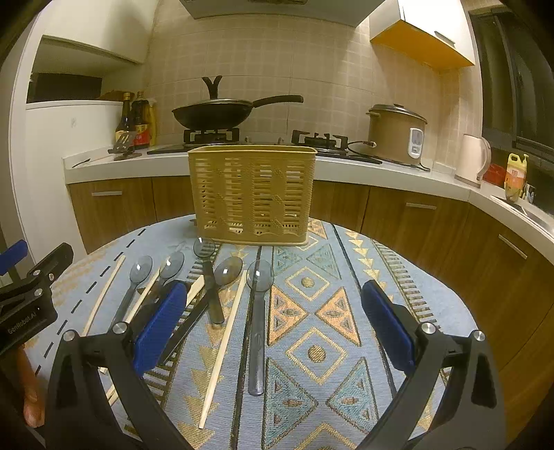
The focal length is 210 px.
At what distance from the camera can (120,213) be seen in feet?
1.751

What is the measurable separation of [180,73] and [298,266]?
1133mm

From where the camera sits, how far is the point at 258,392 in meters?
0.132

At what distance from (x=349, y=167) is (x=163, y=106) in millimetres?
1003

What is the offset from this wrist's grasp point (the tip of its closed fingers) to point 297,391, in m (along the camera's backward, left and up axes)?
(-0.004, -0.017, -0.098)

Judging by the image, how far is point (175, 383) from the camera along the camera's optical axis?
0.128 metres

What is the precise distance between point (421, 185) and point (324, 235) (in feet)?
1.309

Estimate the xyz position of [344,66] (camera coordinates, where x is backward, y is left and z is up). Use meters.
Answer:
(-0.843, -0.360, 0.829)

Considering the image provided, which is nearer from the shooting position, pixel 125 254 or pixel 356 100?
pixel 125 254

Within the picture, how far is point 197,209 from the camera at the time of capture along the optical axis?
321 millimetres

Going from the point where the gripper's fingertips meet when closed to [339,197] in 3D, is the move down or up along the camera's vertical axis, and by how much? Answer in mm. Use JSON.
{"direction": "up", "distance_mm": 110}

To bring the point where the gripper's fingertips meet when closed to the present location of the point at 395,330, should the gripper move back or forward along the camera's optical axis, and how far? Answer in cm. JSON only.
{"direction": "back", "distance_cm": 6.1}

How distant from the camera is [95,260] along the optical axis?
26.1 centimetres

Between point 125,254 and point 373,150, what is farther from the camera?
point 373,150

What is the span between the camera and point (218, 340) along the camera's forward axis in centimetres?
17.6

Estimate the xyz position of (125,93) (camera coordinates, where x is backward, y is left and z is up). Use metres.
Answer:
(-0.621, 0.656, 0.576)

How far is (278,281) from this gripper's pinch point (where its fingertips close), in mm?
134

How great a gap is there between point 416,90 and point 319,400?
56.77 inches

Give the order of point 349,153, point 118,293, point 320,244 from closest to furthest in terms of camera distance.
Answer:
point 118,293
point 320,244
point 349,153

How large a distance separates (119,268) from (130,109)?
875 millimetres

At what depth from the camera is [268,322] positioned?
0.201 m

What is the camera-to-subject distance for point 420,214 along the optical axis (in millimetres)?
572

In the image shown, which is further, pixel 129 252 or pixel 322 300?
pixel 129 252

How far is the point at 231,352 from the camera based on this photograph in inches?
6.51

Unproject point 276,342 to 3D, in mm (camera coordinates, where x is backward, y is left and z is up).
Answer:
(-179, 0, -110)

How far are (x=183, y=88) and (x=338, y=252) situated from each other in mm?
1094

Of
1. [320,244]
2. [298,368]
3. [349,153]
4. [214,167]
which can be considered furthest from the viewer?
[349,153]
